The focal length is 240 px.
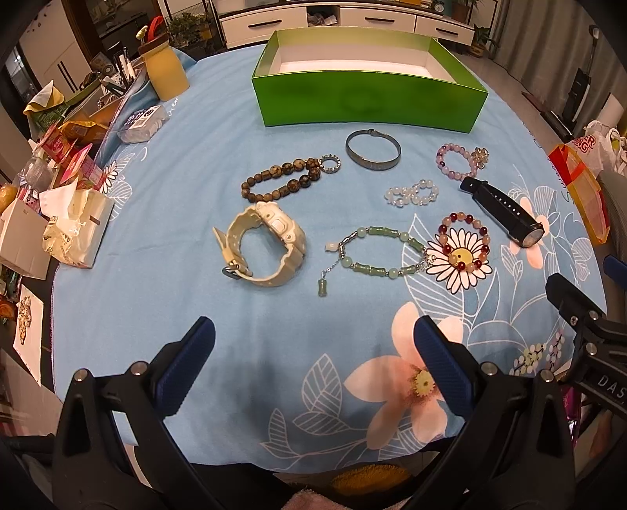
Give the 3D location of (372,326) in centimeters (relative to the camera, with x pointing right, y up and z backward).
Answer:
(4.4, -5.8, -16.9)

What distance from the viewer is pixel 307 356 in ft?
0.53

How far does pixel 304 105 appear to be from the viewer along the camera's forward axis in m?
0.24

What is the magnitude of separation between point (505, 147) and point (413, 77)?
0.18 metres

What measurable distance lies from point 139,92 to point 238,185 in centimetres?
33.7

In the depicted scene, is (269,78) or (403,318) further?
(269,78)

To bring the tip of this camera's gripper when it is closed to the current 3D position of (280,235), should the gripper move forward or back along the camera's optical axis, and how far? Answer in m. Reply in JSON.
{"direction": "forward", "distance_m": 0.033}

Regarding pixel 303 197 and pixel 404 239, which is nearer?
pixel 404 239

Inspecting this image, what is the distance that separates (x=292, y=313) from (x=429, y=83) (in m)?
0.27

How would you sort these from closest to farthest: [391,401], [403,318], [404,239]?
1. [391,401]
2. [403,318]
3. [404,239]

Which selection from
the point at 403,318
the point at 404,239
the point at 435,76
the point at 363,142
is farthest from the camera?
the point at 435,76

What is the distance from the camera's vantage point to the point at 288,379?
15.5 centimetres

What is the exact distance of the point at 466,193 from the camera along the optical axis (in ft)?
0.69

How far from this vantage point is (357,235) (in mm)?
199

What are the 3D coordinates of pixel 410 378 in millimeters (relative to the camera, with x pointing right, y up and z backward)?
(72, -96, -149)

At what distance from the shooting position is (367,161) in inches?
8.74

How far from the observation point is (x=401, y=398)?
144 millimetres

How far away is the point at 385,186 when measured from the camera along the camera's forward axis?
219 mm

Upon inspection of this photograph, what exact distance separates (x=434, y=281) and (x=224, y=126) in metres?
0.30

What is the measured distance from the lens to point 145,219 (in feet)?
0.73

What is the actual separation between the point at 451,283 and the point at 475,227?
67mm

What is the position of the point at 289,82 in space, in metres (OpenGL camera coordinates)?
(-0.025, 0.172, -0.207)

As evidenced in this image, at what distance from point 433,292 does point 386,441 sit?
125 mm

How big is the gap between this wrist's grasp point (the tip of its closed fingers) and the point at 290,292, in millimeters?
55

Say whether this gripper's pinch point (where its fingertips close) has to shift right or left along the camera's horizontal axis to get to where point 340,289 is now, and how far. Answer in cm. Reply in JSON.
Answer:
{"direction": "right", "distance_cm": 2.1}

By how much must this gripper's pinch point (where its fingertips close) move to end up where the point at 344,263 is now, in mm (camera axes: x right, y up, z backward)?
(24, 23, -58)

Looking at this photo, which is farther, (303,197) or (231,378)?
(303,197)
